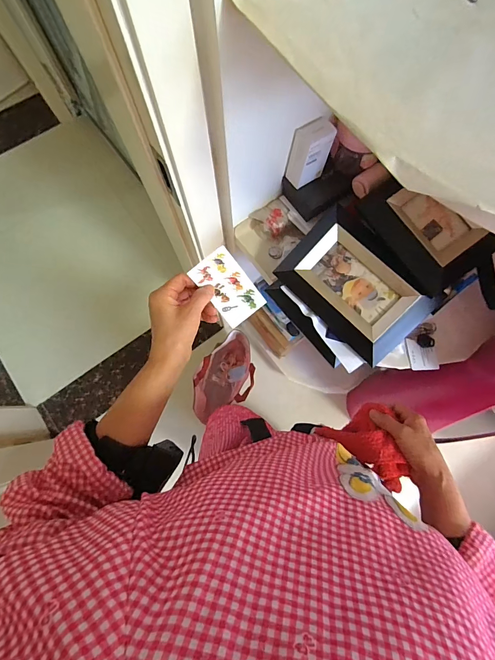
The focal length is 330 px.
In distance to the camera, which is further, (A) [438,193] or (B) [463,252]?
(B) [463,252]

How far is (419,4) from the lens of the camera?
11.04 inches

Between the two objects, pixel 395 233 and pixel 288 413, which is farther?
pixel 288 413

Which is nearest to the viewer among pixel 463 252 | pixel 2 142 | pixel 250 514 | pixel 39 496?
pixel 250 514

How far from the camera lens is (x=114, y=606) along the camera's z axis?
0.172m

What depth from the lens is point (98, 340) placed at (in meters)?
1.678

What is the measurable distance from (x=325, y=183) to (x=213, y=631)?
669mm

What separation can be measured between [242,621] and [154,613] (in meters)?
0.044

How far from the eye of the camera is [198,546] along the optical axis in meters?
0.204

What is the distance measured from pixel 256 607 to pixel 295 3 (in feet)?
1.458

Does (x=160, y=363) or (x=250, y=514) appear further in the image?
(x=160, y=363)

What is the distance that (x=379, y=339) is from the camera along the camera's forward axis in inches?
22.30

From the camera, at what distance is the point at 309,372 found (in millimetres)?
1348

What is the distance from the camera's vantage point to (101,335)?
5.525 feet

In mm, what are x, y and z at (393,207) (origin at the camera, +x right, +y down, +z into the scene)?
(239, -199, 522)

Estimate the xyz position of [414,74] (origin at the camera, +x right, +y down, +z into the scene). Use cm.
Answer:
(14.1, -21.5, 26.4)

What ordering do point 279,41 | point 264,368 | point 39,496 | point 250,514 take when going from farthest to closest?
point 264,368 > point 39,496 > point 279,41 > point 250,514

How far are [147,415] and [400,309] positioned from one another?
434mm

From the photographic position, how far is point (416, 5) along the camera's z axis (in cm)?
28.1

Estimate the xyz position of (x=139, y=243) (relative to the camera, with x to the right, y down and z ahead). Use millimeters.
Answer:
(-559, -455, 1742)

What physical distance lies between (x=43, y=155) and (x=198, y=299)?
1.824 metres

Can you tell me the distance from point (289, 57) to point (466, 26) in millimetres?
165

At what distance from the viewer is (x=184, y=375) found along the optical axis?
1203mm
